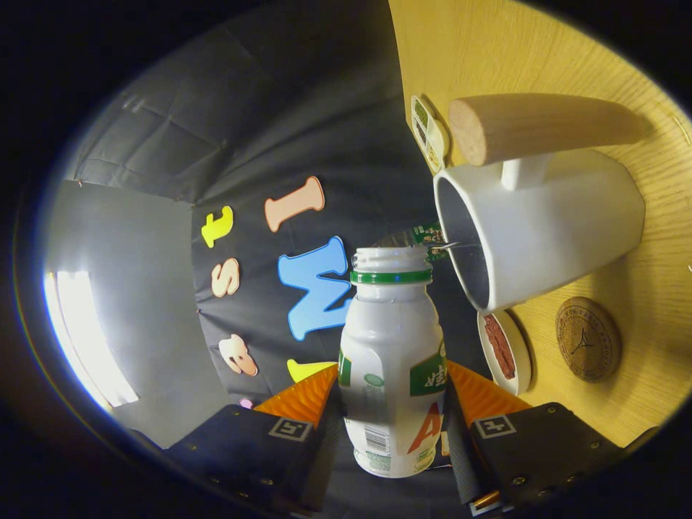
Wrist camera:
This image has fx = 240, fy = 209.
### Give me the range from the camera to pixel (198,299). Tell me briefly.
Measured from the camera, pixel (198,299) is 41.6 inches away.

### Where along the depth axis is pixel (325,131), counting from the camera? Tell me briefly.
The range from the camera to pixel (325,131) is 32.2 inches.

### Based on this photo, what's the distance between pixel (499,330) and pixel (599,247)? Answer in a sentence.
The actual distance between pixel (499,330) and pixel (599,247) is close to 11.5 inches.

